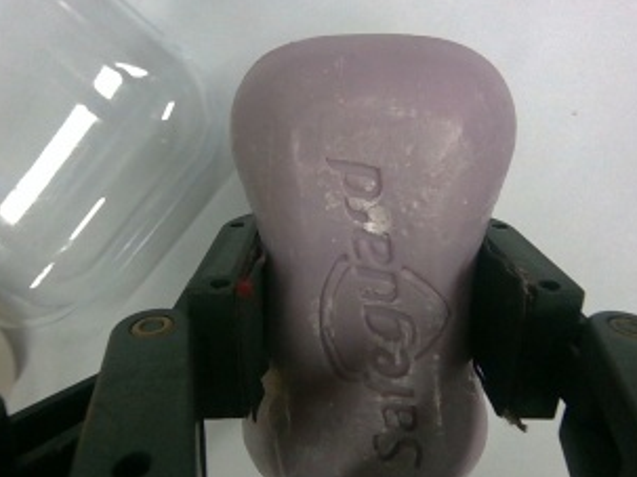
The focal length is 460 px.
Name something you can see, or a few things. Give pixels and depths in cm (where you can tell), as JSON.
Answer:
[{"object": "lilac soap bar", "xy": [371, 244], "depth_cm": 7.1}, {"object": "clear plastic lid", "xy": [24, 141]}]

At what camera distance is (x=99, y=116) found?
0.143m

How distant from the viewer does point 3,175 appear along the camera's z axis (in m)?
0.144

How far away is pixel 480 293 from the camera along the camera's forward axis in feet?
0.267

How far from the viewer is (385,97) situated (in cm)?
6.8

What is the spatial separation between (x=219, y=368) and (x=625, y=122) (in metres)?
0.159

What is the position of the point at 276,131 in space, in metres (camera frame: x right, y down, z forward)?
(-0.006, -0.017, 0.070)

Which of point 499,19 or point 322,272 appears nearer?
point 322,272

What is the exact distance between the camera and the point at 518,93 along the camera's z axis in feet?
0.497

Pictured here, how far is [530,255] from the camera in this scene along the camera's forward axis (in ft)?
0.259

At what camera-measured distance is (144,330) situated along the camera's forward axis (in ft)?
0.222

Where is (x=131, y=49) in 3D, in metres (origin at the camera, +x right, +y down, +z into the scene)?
(-0.058, -0.059, 0.141)

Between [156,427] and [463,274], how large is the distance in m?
0.053

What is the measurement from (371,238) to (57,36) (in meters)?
0.128

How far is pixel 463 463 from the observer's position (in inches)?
3.15

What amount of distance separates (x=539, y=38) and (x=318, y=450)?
144 mm

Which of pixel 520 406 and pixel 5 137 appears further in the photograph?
pixel 5 137

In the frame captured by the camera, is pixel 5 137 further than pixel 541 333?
Yes
